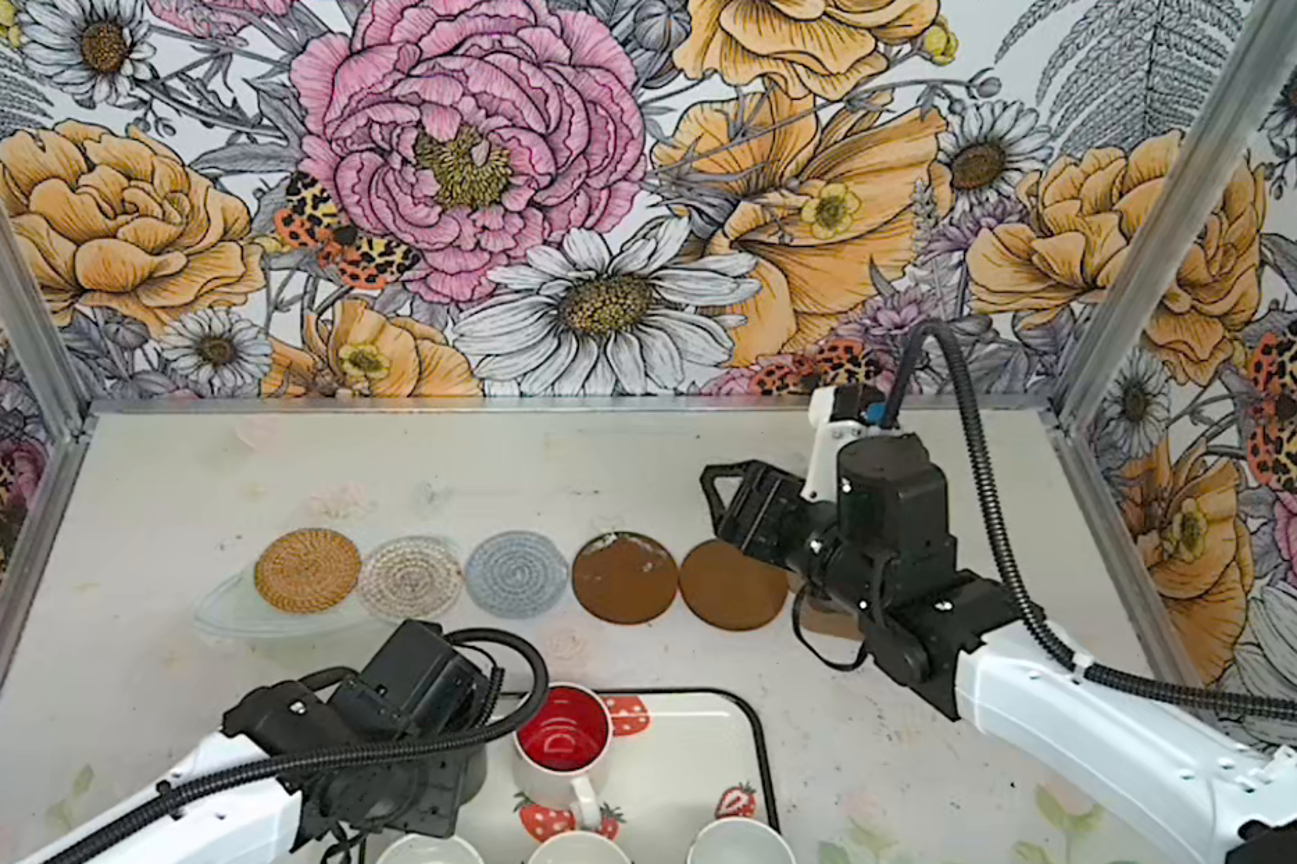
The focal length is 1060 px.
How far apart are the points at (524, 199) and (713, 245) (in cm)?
20.9
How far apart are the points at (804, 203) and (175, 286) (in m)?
0.683
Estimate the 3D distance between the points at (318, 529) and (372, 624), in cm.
13.6
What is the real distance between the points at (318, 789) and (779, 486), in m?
0.390
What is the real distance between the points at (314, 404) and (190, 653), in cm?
36.4
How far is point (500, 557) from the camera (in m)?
1.097
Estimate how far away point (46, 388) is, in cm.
123.1
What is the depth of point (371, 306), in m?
1.184
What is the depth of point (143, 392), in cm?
128.3
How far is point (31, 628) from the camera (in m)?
1.050
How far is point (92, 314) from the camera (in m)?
1.193
